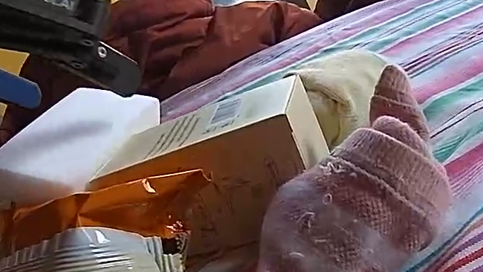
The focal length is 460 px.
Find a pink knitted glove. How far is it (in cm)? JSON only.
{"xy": [351, 209], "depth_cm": 13.1}
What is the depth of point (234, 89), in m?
0.40
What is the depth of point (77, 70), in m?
0.19
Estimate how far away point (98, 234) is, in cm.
13.8
